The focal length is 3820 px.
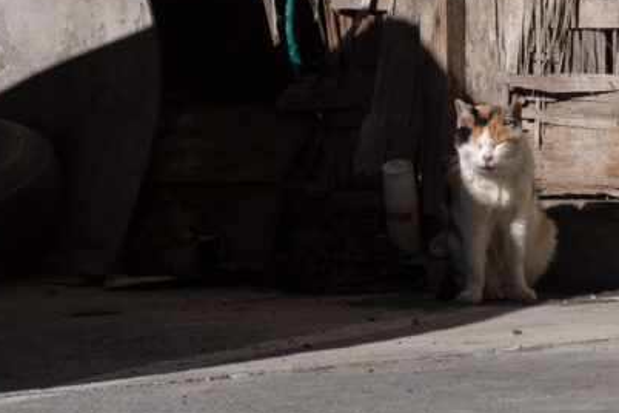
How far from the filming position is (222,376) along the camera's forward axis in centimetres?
1032

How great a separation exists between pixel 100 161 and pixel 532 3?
2101 mm

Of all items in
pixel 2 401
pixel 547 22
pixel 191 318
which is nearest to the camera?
pixel 2 401

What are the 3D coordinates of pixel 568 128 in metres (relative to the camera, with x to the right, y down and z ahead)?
(1.10, -0.33, 16.21)

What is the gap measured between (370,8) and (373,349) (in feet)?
17.1

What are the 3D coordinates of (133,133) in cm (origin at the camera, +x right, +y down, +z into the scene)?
(-78, -32, 1686)

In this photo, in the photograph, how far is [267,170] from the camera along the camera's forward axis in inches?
668

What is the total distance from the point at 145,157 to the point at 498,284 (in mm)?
2032

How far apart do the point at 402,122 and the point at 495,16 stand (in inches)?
23.7

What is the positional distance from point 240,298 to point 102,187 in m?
1.60

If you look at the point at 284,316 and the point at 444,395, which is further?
the point at 284,316

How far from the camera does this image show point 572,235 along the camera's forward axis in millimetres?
16143

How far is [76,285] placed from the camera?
1601 centimetres

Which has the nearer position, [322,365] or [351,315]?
[322,365]

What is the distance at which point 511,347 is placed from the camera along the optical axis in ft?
38.6

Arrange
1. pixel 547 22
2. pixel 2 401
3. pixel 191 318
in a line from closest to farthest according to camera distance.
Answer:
pixel 2 401 → pixel 191 318 → pixel 547 22

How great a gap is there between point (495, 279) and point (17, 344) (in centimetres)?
405

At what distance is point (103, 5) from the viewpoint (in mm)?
16772

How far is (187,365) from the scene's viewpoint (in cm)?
1092

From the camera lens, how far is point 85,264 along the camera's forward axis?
16496 millimetres

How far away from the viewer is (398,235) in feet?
52.8

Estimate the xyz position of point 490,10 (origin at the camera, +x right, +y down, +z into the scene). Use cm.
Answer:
(77, -84, 1627)

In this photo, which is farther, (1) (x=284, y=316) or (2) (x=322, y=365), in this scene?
(1) (x=284, y=316)
